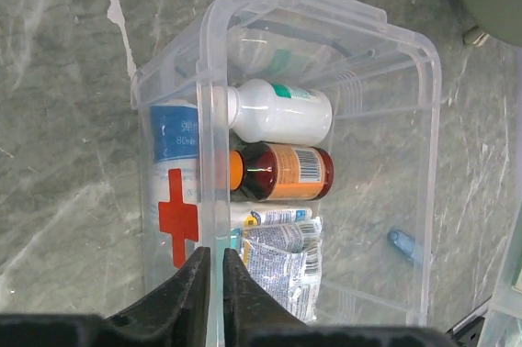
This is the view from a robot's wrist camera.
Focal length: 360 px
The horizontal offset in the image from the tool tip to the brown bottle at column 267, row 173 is 2 cm right.
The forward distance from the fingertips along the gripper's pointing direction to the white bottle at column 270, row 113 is 14 cm.
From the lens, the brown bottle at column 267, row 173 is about 26 cm away.
